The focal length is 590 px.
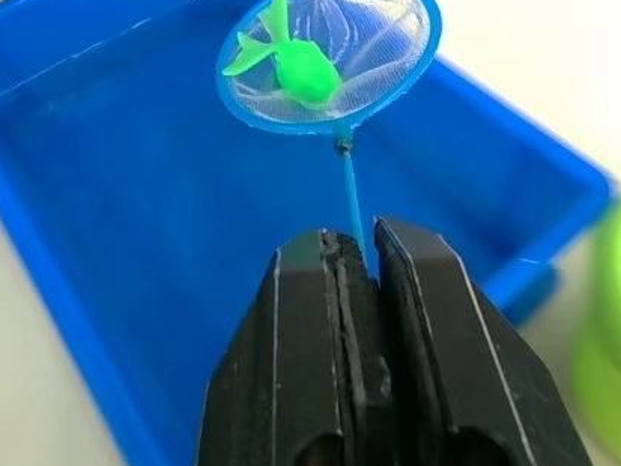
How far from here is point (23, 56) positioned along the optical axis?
337 millimetres

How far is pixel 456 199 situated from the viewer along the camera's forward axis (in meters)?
0.263

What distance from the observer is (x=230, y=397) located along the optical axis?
6.3 centimetres

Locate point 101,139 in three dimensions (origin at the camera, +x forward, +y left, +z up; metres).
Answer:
(0.331, 0.118, 0.053)

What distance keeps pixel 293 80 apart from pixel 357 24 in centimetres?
2.9

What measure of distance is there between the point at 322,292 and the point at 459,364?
0.69 inches

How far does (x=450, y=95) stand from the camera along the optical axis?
0.785 feet

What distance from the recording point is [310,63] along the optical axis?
0.182 metres

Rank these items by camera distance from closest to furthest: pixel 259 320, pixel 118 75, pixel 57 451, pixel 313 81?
pixel 259 320 < pixel 313 81 < pixel 57 451 < pixel 118 75

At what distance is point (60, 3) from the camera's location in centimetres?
33.1

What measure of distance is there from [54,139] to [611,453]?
309 mm

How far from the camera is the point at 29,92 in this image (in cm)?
34.7

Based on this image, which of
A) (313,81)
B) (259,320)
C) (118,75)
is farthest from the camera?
(118,75)

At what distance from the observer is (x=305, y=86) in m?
0.178

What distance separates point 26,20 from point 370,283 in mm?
323

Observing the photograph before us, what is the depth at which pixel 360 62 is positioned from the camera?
0.181m

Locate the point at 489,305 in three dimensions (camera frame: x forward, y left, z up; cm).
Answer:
(6.8, -2.1, -0.8)

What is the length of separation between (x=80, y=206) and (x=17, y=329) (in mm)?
67

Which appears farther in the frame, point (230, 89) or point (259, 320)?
point (230, 89)

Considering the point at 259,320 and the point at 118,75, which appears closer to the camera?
the point at 259,320

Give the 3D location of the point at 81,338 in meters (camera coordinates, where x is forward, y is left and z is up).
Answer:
(0.206, 0.079, -0.036)

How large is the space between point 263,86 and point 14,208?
0.129 metres
